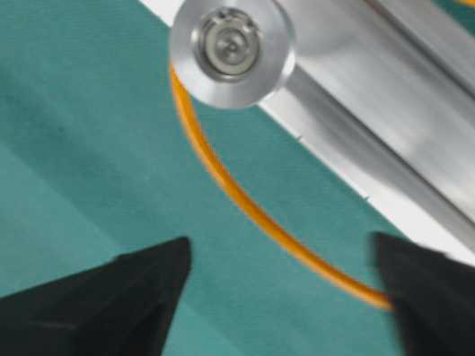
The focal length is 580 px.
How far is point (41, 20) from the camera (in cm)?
22.8
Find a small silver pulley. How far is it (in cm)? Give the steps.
Location: (232, 47)
Endpoints: (171, 54), (294, 54)
Apparent span = 294 - 171 = 123 px
Physical span: about 3.3 cm
Distance from the camera = focal length * physical span / apparent span = 580 * 3.3 / 123 = 15.6 cm
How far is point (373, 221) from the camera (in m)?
0.226
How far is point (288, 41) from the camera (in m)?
0.150
